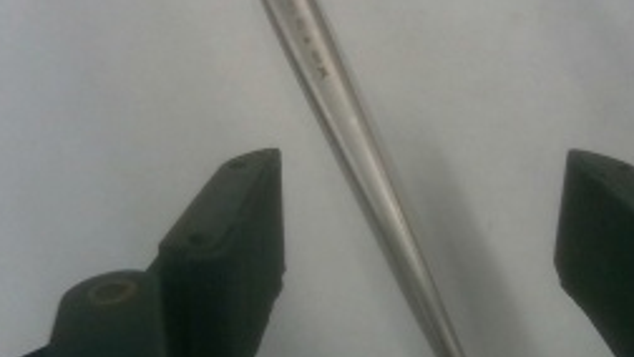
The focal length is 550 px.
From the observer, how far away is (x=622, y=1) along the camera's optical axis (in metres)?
0.146

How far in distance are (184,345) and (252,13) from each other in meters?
0.108

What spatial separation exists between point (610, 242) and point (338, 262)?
7.8cm

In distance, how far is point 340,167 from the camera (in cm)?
14.9

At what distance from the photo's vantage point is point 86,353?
0.199ft

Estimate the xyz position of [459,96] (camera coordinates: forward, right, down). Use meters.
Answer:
(0.148, 0.040, -0.023)

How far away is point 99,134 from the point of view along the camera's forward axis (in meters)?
0.158

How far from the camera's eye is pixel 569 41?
0.146m

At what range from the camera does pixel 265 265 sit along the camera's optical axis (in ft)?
0.301

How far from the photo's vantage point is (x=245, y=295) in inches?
3.09

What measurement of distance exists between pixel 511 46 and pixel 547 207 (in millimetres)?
46

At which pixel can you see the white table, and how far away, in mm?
[28, 11], 164 mm

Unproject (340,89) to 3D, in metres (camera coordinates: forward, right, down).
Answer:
(0.151, 0.007, -0.025)

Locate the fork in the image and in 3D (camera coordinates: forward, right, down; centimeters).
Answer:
[368, 162], at (14.8, 1.4, -0.5)

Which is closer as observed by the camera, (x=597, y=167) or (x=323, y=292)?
(x=597, y=167)

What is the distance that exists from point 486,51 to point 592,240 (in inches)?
3.07

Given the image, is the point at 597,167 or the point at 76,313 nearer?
the point at 76,313

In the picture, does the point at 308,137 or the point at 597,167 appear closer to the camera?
the point at 597,167

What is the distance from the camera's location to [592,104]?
0.144 meters
